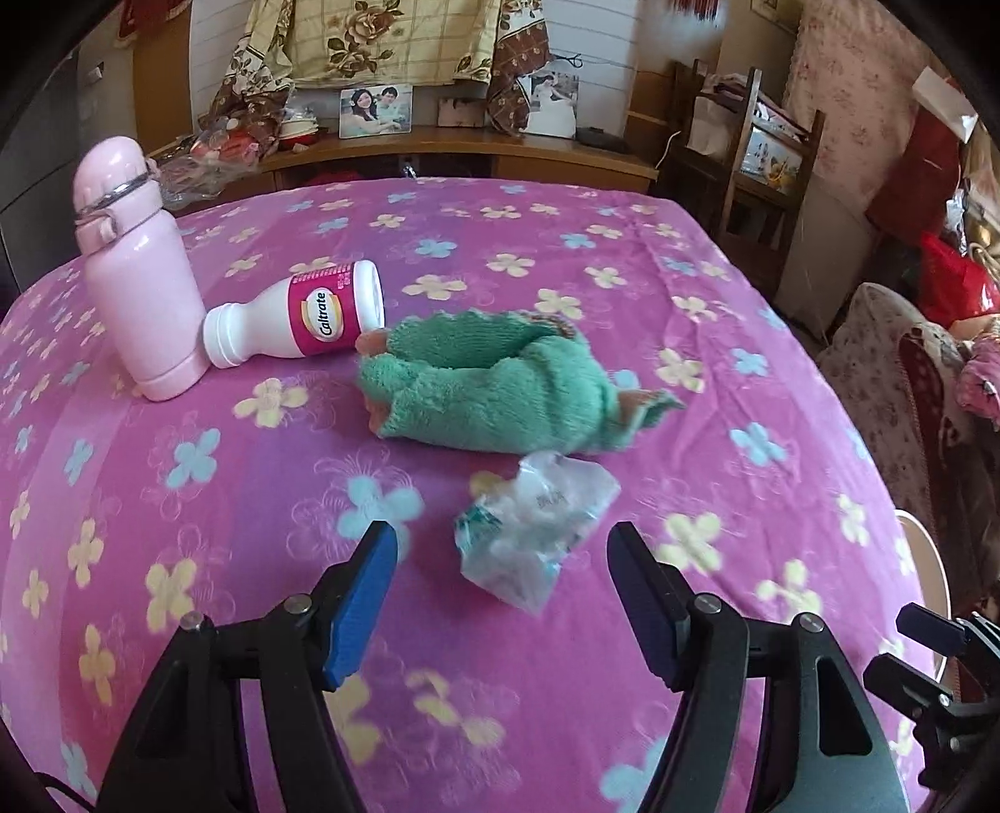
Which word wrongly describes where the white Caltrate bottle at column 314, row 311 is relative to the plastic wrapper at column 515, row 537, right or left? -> right
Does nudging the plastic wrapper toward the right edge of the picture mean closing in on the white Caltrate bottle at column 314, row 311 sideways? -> no
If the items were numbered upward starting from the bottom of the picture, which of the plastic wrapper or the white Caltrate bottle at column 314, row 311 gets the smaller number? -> the plastic wrapper
